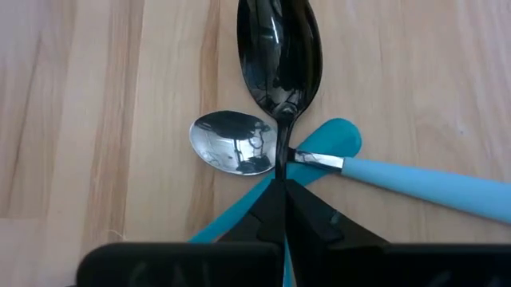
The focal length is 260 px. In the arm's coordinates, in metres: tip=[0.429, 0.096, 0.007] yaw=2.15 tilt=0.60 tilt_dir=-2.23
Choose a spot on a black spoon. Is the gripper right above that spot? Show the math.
Black spoon: pixel (278, 49)
Where the gripper would land: (284, 190)
Error right in the image ≈ 0.000 m
Error up in the image ≈ 0.061 m
Image right, in the arm's axes = (cos(yaw), sin(yaw)) = (cos(2.15), sin(2.15)) = (-0.547, 0.837)
Image up, in the arm's axes = (-sin(yaw), cos(yaw)) = (-0.837, -0.547)
Move = error right × image right + error up × image up = 0.000 × (-0.547, 0.837) + 0.061 × (-0.837, -0.547) = (-0.051, -0.033) m
Goal = tip + move = (0.429, 0.096) + (-0.051, -0.033) = (0.378, 0.063) m
Length of the move = √((-0.051)² + (-0.033)²) = 0.061 m
Lined up (within 0.02 m)? 0.061 ≥ 0.02, so no
